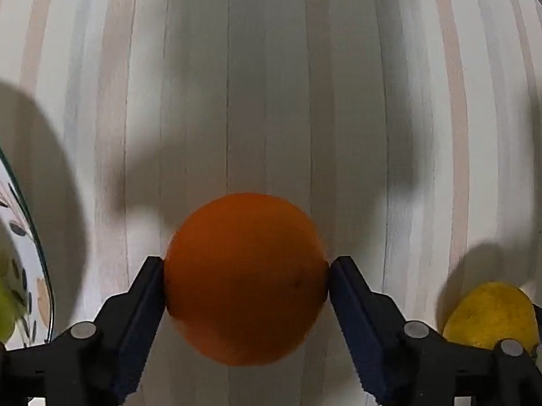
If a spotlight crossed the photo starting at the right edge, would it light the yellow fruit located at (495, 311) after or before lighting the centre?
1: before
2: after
1: before
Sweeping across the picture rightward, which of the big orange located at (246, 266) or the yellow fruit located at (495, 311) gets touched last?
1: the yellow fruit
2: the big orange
1: the yellow fruit
